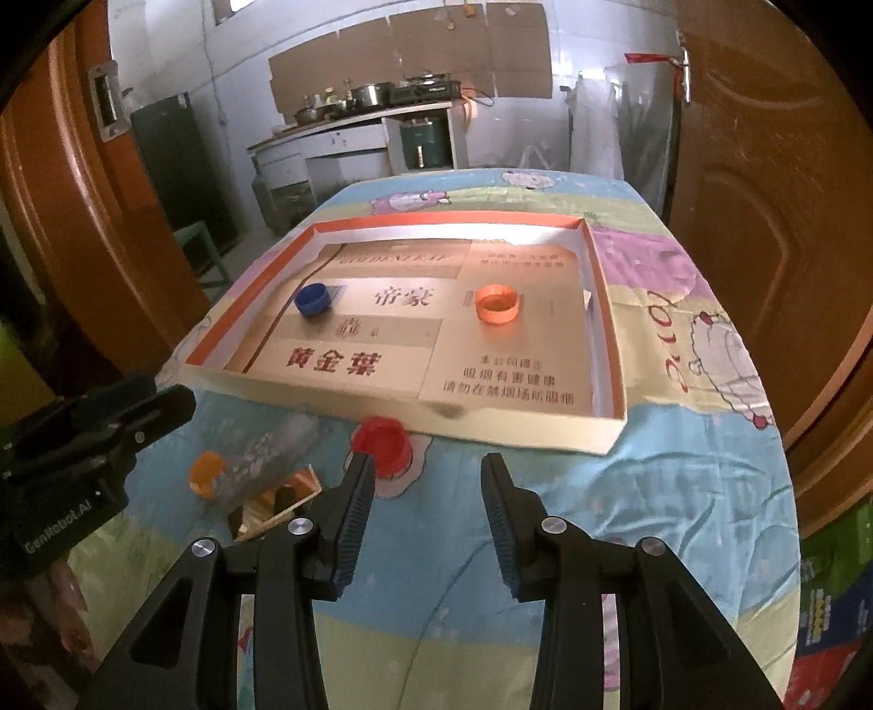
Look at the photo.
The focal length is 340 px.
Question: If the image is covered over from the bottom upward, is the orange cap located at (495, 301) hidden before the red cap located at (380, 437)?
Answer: no

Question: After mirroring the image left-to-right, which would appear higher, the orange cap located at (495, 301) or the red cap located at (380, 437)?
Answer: the orange cap

